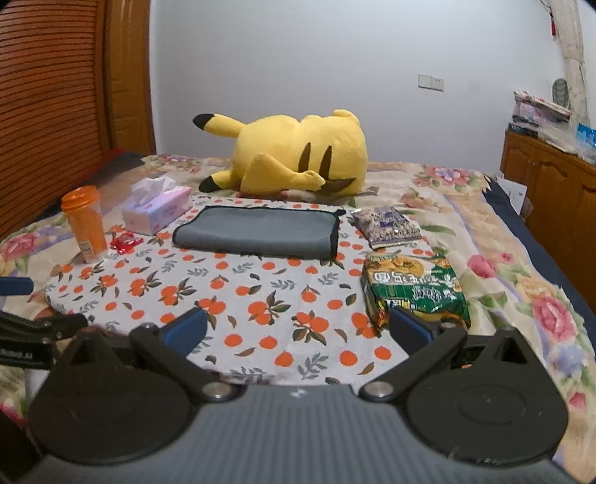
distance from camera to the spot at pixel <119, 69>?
1.278 m
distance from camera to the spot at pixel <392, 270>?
0.366 m
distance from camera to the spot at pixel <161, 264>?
0.437 m
